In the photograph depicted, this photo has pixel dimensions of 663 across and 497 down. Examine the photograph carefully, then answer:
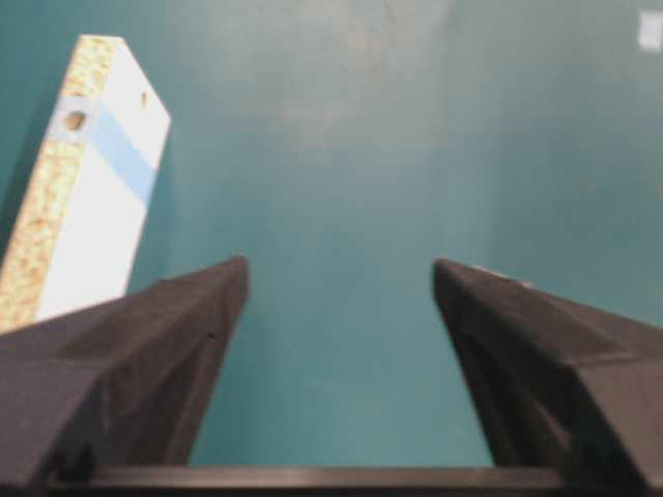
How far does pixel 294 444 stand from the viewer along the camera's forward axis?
0.225 m

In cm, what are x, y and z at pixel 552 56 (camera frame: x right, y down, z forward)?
(9.4, -7.6, 26.6)

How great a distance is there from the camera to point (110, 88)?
0.221m

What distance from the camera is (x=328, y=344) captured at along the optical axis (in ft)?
0.773

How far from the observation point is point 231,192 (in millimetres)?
260

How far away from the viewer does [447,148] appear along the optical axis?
0.842 feet

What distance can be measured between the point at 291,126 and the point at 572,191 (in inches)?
4.37

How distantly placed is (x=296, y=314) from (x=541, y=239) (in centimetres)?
9.3

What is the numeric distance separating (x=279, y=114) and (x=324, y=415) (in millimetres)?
121

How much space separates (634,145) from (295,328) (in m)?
0.145

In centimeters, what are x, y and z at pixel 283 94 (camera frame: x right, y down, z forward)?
(-1.5, -6.2, 27.2)

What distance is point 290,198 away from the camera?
0.256 m

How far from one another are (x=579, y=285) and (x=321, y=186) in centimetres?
10.1

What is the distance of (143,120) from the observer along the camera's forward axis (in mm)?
249

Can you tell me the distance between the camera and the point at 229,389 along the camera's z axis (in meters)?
0.234

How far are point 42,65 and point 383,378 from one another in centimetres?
19.9

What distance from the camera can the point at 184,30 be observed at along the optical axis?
288mm

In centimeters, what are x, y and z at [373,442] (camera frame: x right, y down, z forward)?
(1.8, 6.7, 22.3)
